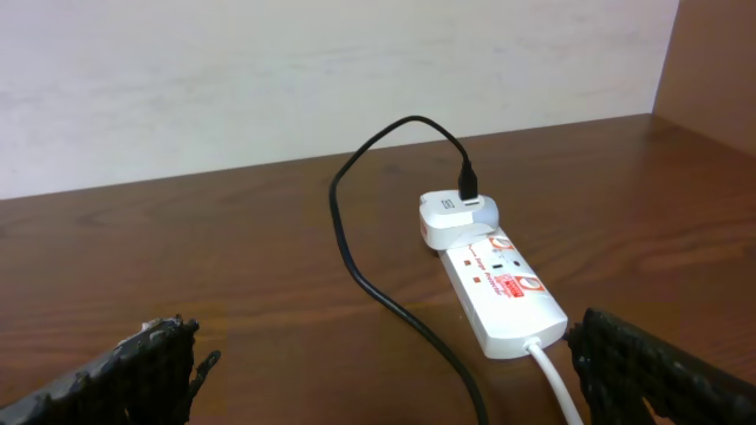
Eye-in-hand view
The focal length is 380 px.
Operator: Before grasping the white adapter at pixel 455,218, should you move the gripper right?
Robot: yes
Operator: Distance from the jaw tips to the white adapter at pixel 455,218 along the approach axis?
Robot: Looks like 234 millimeters.
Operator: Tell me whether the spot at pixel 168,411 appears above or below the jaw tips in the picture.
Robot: The spot at pixel 168,411 appears below the jaw tips in the picture.
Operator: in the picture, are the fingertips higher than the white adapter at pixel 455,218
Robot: No.
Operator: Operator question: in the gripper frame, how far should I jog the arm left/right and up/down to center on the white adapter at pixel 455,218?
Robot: Go 70 millimeters right and 76 millimeters down.
